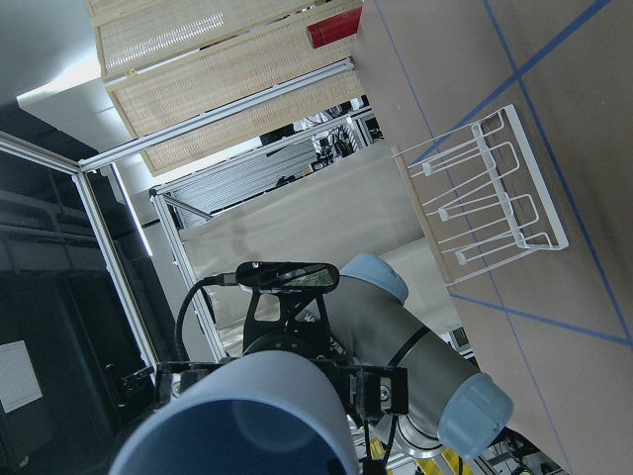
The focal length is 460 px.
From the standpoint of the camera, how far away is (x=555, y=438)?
966 millimetres

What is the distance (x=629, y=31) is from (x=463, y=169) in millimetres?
505

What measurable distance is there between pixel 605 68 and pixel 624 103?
41 millimetres

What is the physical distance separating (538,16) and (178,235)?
5.031 feet

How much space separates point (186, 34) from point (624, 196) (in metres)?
1.598

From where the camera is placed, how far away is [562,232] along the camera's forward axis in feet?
2.129

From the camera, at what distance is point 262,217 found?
1.785 metres

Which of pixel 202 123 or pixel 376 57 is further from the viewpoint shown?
pixel 202 123

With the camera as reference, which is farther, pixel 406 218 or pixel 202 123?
pixel 406 218

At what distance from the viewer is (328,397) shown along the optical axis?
0.571 feet

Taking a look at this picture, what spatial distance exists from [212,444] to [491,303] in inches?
37.56

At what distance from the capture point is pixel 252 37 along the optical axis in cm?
167.0

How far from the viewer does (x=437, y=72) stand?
86.9 centimetres

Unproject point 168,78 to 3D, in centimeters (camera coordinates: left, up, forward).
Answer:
(54.2, 57.6, 167.1)

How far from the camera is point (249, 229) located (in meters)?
1.785

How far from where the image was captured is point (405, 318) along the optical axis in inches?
19.24

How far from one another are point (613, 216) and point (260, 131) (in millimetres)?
1446

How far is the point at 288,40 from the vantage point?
1691mm

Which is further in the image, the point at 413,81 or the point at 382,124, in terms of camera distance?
the point at 382,124

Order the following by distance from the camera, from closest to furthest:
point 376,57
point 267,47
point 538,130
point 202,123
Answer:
point 538,130
point 376,57
point 202,123
point 267,47

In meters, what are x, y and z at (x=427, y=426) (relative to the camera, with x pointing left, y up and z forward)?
(-0.108, -0.186, 0.446)

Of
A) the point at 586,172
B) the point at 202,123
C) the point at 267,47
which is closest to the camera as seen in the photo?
the point at 586,172

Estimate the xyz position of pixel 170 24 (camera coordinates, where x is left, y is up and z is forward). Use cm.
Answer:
(55.0, 79.6, 171.5)
